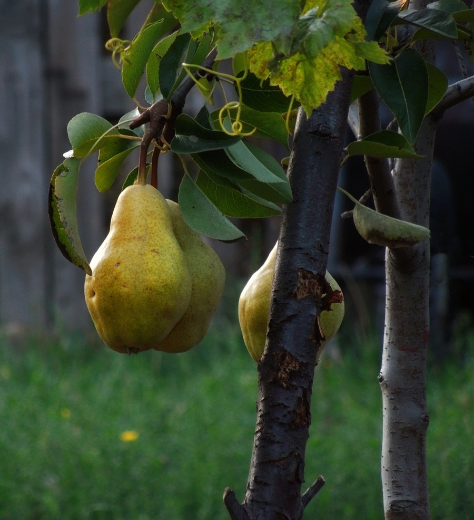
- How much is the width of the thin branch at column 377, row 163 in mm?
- 16 millimetres
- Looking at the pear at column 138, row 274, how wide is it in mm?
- 65 millimetres
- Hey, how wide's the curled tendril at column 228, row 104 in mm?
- 32 millimetres
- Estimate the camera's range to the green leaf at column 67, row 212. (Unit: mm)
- 644 millimetres
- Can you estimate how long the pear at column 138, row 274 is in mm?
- 104 millimetres
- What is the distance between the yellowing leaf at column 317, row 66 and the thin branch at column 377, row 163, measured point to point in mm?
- 156 millimetres
